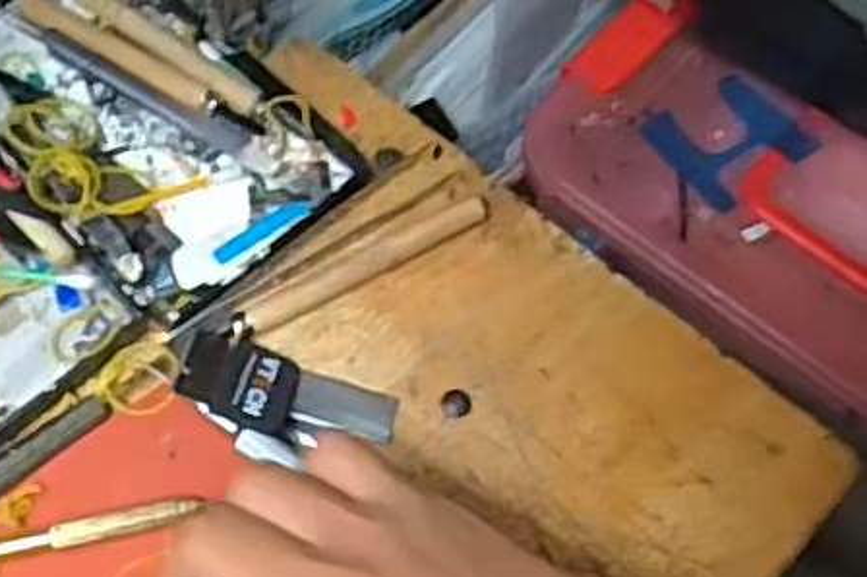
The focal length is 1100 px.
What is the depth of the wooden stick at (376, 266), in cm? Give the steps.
Opposite edges: (248, 322), (487, 208)
Real size ≈ 10.1 cm
Size in pixels = √((487 - 248)² + (322 - 208)²) = 265 px
Depth = focal length · real size / size in pixels = 1100 · 10.1 / 265 = 41.9 cm
